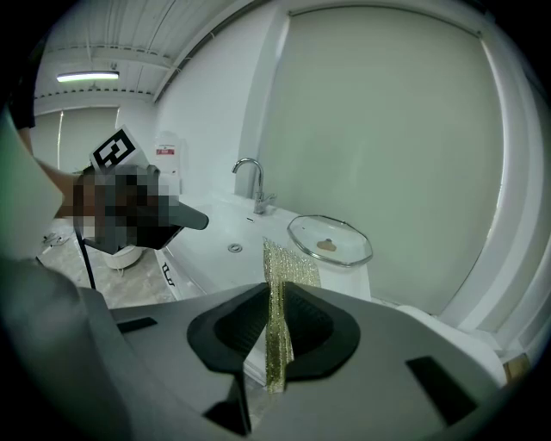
(1) If you stretched a string from pixel 342,133 straight to pixel 180,182, how long would it be? Use inches. Answer in a sentence.
Solution: That's roughly 66.2 inches.
(2) how far away is pixel 314,298 from pixel 217,298
Use inches. Tell me briefly.
Solution: Straight line: 2.6 inches.
(3) How far away from the viewer does pixel 314,298 sit? Use inches. Tell me briefly.
Solution: Roughly 3.0 inches.
(4) Which object has the greater depth, pixel 342,133 or pixel 180,182? Answer in a sentence.
Solution: Pixel 180,182 is deeper.
(5) Check whether pixel 235,261 lies at a greater depth than pixel 217,298.
Solution: yep
(6) what depth is pixel 355,158 at
Use inches. Tell me briefly.
Solution: Looks like 21.7 inches.
(7) Is pixel 209,304 in excess of 1.8 inches from the lens?
Solution: yep
(8) Measure pixel 209,304 to pixel 355,158, straight line. Use inches. Tell me briefly.
Solution: Estimated: 29.0 inches.
